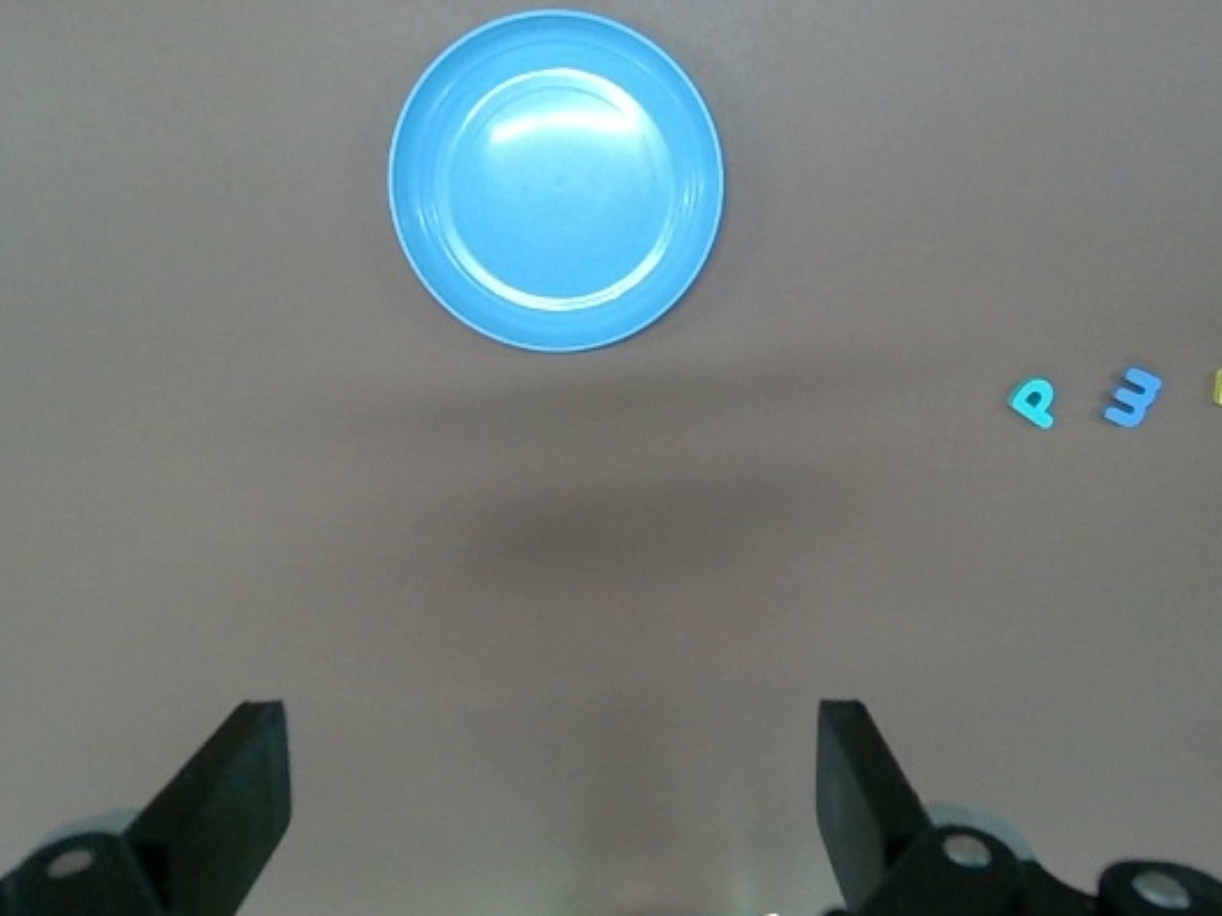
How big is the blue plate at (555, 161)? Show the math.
Physical size ~ 19.6 cm
Opposite edges: (556, 12), (556, 351)
Size in pixels = 351 - 12 = 339 px
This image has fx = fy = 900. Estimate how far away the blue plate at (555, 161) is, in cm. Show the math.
Distance = focal length * physical size / size in pixels = 900 * 19.6 / 339 = 52.0 cm
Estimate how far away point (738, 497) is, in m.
0.590
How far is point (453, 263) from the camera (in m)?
0.551
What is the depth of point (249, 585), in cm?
60.6
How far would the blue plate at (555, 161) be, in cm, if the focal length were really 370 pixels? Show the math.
Distance = focal length * physical size / size in pixels = 370 * 19.6 / 339 = 21.4 cm
